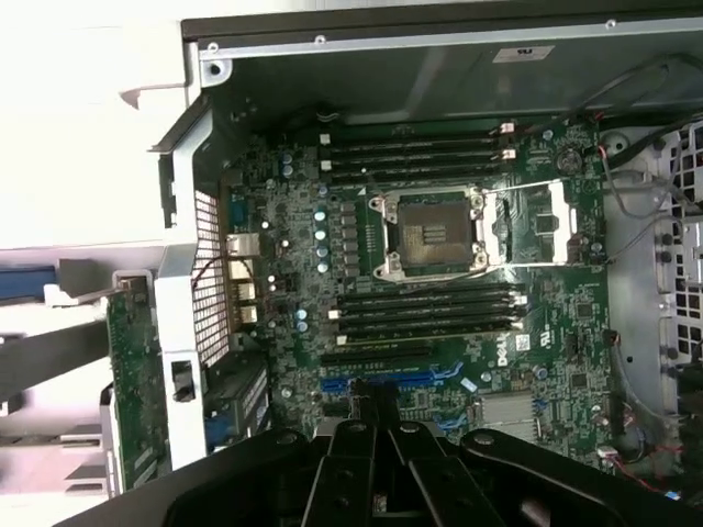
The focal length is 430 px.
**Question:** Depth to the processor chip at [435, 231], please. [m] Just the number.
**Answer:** 0.344

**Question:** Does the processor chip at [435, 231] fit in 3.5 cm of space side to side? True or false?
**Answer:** False.

